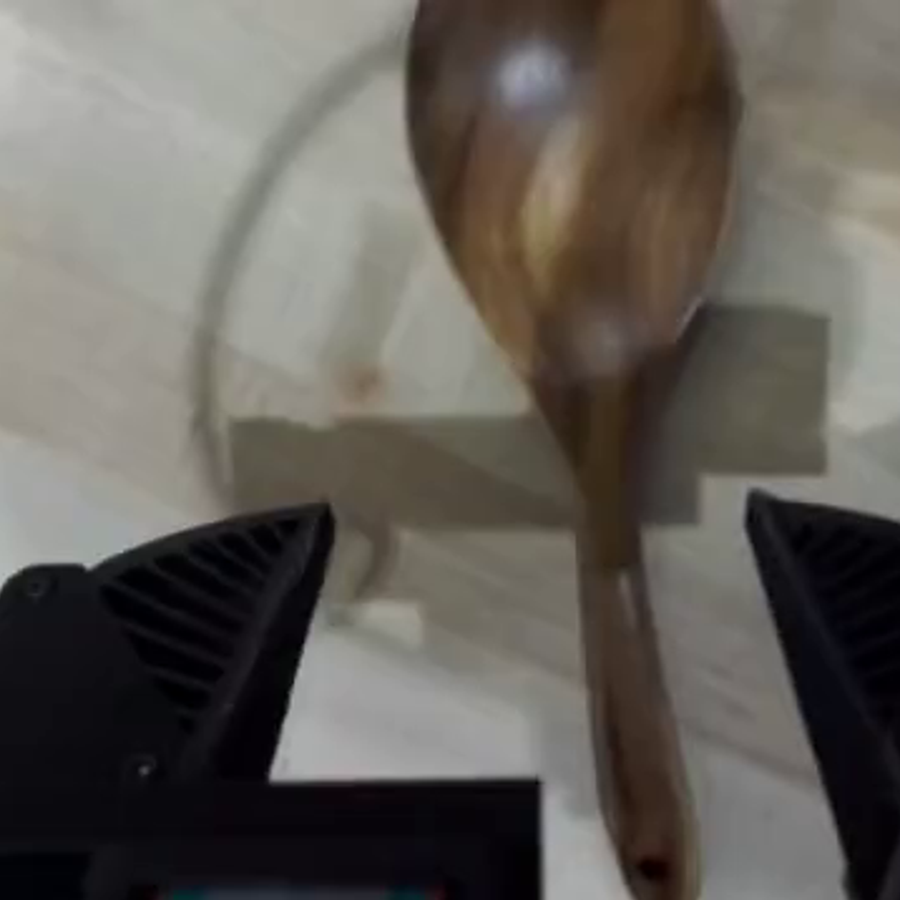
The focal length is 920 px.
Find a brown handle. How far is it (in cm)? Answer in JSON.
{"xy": [634, 745], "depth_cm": 24.7}
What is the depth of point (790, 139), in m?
0.204
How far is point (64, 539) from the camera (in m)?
0.244
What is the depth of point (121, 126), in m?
0.209
